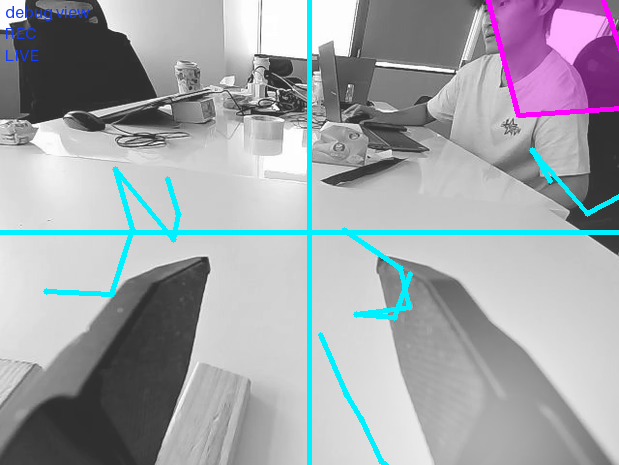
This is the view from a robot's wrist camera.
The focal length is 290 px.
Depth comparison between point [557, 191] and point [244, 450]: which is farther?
Point [557, 191].
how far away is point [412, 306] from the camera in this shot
That's 8 centimetres.
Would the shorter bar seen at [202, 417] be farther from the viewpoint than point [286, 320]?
no
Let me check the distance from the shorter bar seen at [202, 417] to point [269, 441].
approx 4 centimetres
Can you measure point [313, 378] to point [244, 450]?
Around 6 centimetres.
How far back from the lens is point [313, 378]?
I'd say 19 centimetres.
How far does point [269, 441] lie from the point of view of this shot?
16 centimetres or so.
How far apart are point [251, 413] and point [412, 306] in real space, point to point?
It's about 13 centimetres.
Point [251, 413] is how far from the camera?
It's 17 centimetres away.
